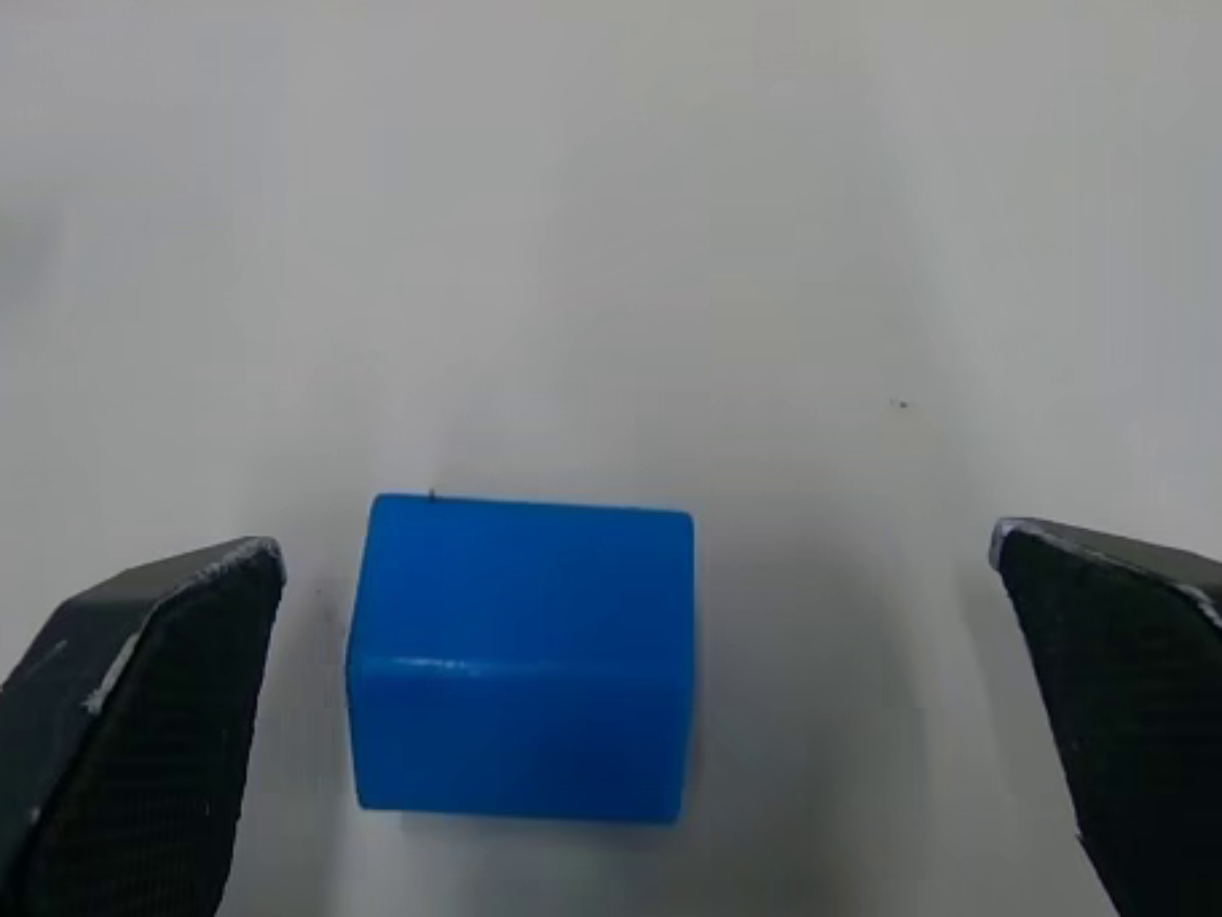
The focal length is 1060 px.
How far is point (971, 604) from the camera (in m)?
0.117
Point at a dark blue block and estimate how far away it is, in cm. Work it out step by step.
Pixel: (521, 658)
Edge pixels: (346, 648), (694, 669)
Span in the image = sqrt((694 - 346)^2 + (669 - 648)^2) = 349 px
Real span ≈ 2.9 cm
Distance from the camera = focal length * real span / span in the image = 1060 * 2.9 / 349 = 8.8 cm
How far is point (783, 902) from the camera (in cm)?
10.1
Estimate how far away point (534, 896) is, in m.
0.102
